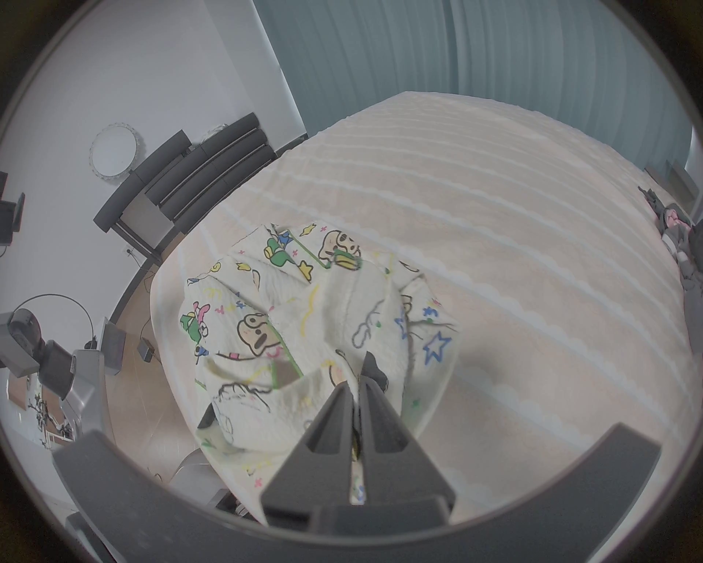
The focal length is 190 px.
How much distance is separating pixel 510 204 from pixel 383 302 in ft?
0.814

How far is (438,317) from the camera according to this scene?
0.125 metres

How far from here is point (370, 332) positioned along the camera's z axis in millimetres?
116

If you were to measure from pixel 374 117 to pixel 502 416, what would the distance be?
818 millimetres

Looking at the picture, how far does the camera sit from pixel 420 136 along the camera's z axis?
1.205 ft

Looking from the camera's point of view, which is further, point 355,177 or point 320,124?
point 320,124

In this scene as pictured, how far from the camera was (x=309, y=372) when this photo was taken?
10.3 cm

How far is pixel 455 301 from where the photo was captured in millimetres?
162

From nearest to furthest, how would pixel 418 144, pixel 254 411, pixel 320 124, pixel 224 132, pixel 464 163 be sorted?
pixel 254 411
pixel 464 163
pixel 418 144
pixel 224 132
pixel 320 124

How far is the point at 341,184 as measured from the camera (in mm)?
309

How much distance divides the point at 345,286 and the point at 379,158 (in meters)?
0.326

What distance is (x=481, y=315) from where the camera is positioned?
14.9 cm

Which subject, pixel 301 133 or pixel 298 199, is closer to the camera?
pixel 298 199

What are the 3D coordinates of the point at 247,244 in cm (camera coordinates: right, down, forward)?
(-12.8, -4.6, 21.5)

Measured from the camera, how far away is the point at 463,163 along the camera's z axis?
274 mm

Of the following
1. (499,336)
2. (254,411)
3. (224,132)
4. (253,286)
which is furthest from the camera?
(224,132)

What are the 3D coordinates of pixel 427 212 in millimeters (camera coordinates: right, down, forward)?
(100, -89, 227)

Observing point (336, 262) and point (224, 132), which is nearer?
point (336, 262)

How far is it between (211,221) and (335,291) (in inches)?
17.22

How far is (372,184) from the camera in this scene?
0.944ft

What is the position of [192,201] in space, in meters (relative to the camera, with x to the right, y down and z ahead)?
(-1.377, -0.695, 1.268)

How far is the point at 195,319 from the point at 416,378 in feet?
0.711

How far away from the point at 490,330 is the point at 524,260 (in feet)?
0.323
